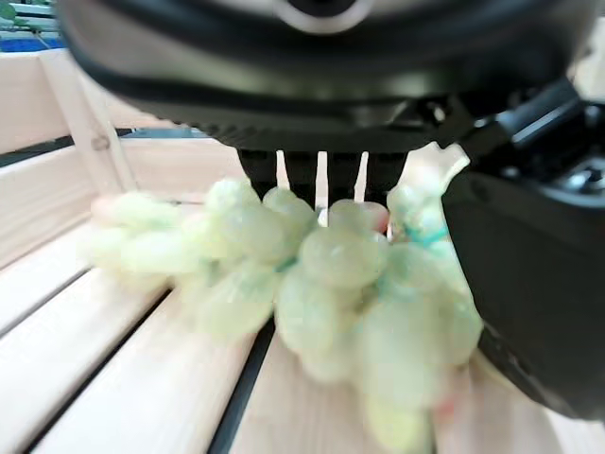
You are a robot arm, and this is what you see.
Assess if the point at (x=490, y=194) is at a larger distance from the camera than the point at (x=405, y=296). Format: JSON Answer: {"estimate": false}
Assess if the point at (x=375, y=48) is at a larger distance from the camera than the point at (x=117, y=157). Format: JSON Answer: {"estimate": false}
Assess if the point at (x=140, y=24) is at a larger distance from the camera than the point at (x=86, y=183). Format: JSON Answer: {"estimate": false}
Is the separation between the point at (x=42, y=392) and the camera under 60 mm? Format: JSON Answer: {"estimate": false}
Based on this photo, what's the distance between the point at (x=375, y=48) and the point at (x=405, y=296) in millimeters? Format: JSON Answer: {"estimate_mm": 75}
